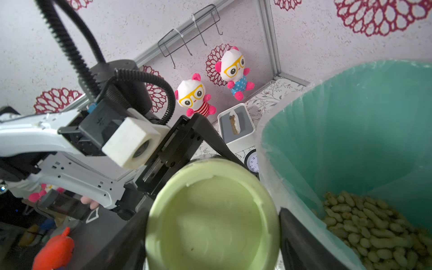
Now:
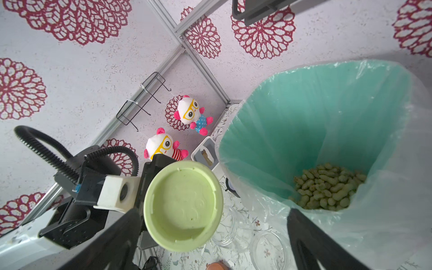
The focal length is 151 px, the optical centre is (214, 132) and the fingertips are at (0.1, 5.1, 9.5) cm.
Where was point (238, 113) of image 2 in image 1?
[305, 95]
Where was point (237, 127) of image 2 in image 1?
[294, 112]
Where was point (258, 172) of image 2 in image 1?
[295, 173]
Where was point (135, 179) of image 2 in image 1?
[162, 132]
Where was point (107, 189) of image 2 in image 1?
[122, 137]
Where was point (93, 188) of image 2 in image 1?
[106, 124]
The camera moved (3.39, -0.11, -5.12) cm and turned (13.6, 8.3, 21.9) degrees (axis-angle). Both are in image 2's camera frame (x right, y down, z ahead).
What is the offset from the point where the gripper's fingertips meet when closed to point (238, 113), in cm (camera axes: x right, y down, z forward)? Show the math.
Match in image 1: (305, 95)
Lens distortion: small
Corrected for the turn = (305, 95) rotated by (-13.6, -8.3, -21.9) degrees = (263, 108)
Parallax in x = 263 - 238 = 25 px
Pixels from centre = 263 - 214 = 49 px
Depth = (focal length * move right - pixels from centre * move ahead) / parallax = (151 * 3.39 - 49 * (-5.12)) / 25 = (511.89 - (-250.88)) / 25 = 762.77 / 25 = 30.5 cm
Right of the camera ~ 5.0 cm
Down from the camera ~ -3.5 cm
Offset = (right, down, depth) - fingertips = (5.0, -3.5, 30.5) - (0.1, 5.1, 9.5) = (4.9, -8.6, 21.0) cm
If I closed now, would that point be between the fingertips? no
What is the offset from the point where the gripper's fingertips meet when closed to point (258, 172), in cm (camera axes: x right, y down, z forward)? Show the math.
Match in image 1: (295, 173)
Lens distortion: small
Corrected for the turn = (295, 173) rotated by (-13.6, -8.3, -21.9) degrees = (289, 179)
Parallax in x = 289 - 258 = 31 px
Pixels from centre = 289 - 214 = 75 px
Depth = (focal length * move right - pixels from centre * move ahead) / parallax = (151 * 3.39 - 75 * (-5.12)) / 31 = (511.89 - (-384)) / 31 = 895.89 / 31 = 28.9 cm
Right of the camera ~ 8.5 cm
Down from the camera ~ 7.2 cm
Offset = (right, down, depth) - fingertips = (8.5, 7.2, 28.9) - (0.1, 5.1, 9.5) = (8.4, 2.1, 19.4) cm
If I closed now, would that point be between the fingertips? no
